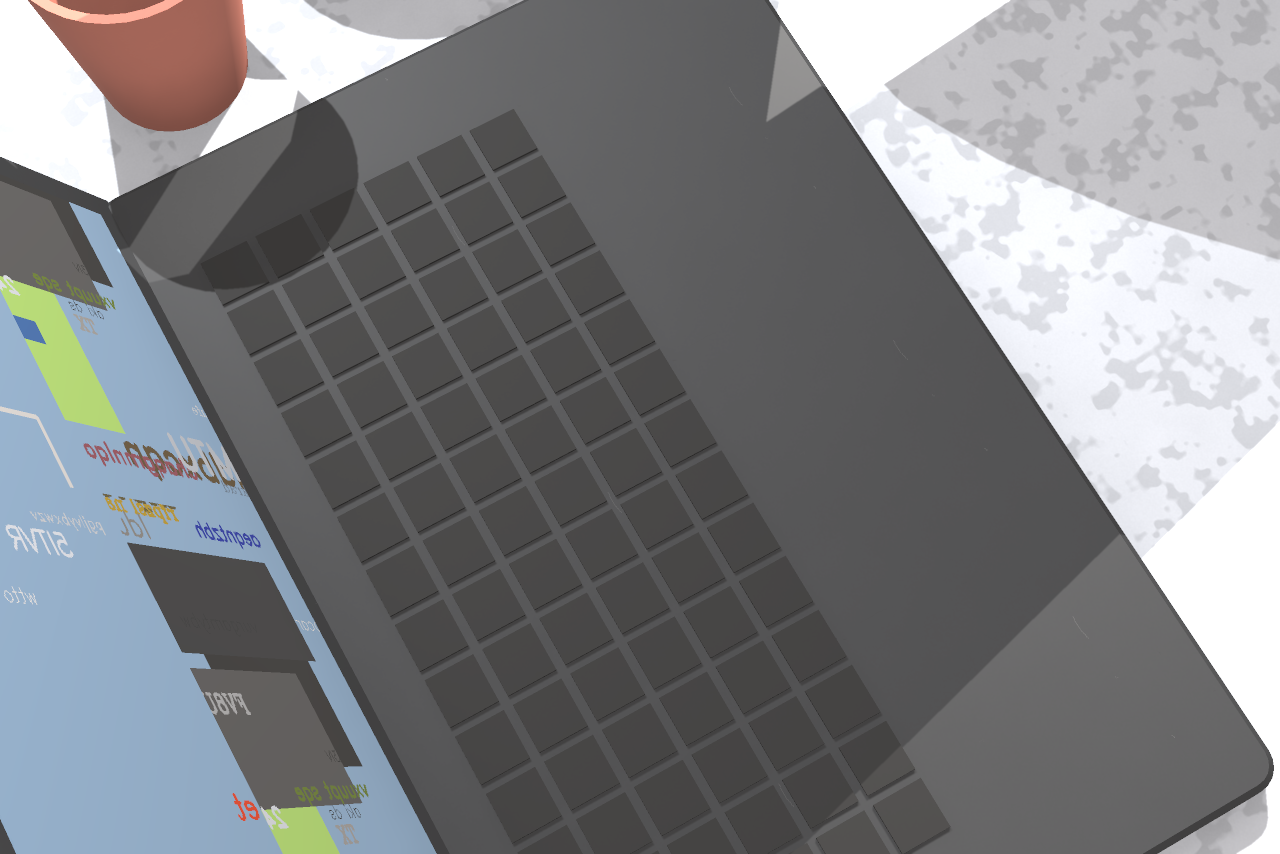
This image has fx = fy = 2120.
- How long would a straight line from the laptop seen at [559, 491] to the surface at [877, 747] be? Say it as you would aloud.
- Twelve centimetres
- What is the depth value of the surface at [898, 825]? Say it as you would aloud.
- Sixty centimetres
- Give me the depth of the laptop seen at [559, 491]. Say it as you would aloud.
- Sixty-four centimetres
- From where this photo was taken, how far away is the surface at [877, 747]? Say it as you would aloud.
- Sixty-one centimetres
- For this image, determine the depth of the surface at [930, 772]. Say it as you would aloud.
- Sixty-one centimetres
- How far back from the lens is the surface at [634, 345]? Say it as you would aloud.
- Sixty-five centimetres
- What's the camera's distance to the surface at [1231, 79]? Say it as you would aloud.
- Seventy centimetres
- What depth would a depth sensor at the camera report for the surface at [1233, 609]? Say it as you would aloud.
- Sixty-four centimetres
